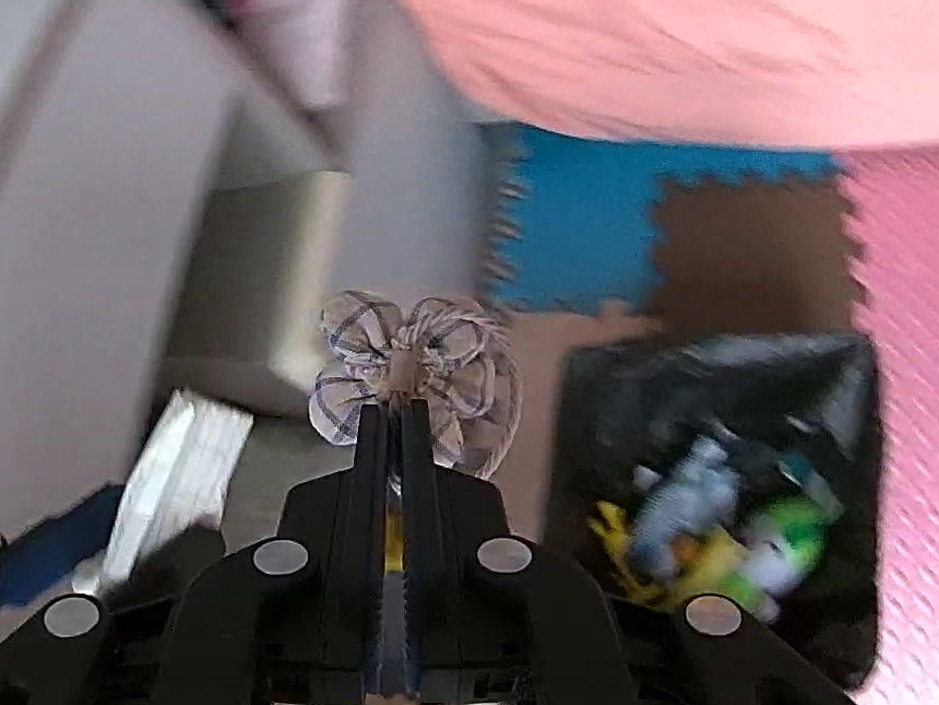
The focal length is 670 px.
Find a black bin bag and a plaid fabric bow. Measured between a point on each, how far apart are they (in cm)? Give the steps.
Black bin bag: at (722, 484), depth ≈ 68.5 cm
Plaid fabric bow: at (415, 385), depth ≈ 12.9 cm
Gap across the image ≈ 44.9 cm
Depth gap = 68.5 - 12.9 = 55.6 cm
Straight-line distance = √(gap across the image² + depth gap²) = √(44.9² + 55.6²) = 71.5 cm
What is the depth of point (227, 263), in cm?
63.8
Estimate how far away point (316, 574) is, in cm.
7.7
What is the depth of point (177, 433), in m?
0.164
